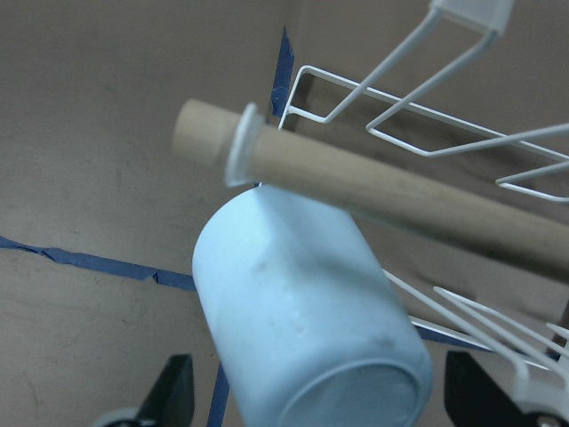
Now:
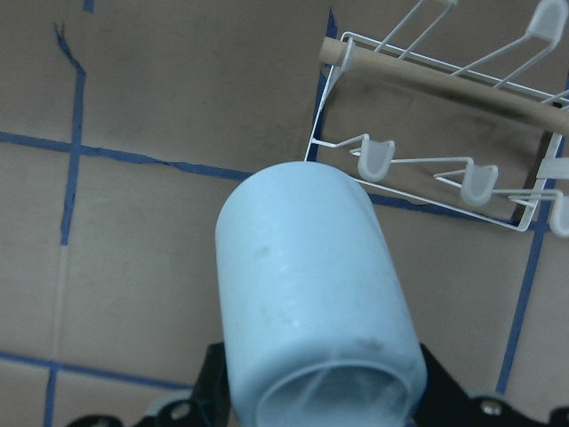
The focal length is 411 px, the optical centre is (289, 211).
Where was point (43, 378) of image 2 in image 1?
out of view
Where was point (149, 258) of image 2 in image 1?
[3, 387]
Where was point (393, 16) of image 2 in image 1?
[379, 45]
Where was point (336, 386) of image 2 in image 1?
moved
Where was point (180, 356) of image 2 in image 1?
out of view
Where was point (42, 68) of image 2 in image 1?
out of view
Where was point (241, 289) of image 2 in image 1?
moved
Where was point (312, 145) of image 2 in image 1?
hidden
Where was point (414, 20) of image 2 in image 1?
[411, 53]
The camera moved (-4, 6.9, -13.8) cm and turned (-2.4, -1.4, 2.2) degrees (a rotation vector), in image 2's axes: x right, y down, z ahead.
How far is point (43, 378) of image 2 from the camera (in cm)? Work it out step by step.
Same point in image 1: out of view, so can't triangulate
Depth by eye ≈ 45.2 cm
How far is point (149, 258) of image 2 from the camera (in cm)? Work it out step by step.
Same point in image 1: (3, 387)
Lens distortion: small
With the camera's turn undone = (3, 387) rotated by (2.4, 1.4, -2.2) degrees = (29, 375)
Parallax in x = 29 - 149 = -120 px
Pixels from centre = 29 - 289 = -260 px
Depth = (focal length · move right - pixels from centre · move ahead) / parallax = (411 · (-4) - (-260) · (-13.8)) / (-120) = (-1644 - 3588) / (-120) = -5232 / (-120) = 43.6 cm
